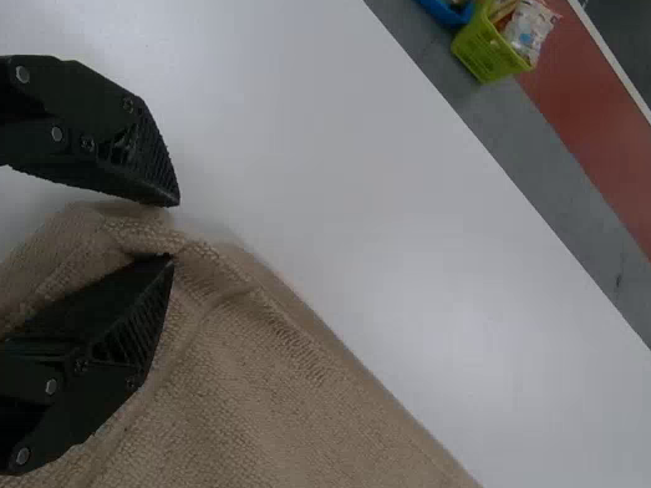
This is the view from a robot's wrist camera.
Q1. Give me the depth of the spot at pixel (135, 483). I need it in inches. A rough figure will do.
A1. 7 in

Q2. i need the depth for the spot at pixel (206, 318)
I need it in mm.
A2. 200 mm

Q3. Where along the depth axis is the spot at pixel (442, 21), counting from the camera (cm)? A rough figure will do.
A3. 173 cm

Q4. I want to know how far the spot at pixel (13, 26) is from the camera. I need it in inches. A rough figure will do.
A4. 7 in

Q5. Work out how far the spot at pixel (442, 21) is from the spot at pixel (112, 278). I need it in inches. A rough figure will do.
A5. 72 in

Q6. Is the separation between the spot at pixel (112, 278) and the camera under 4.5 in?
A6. no

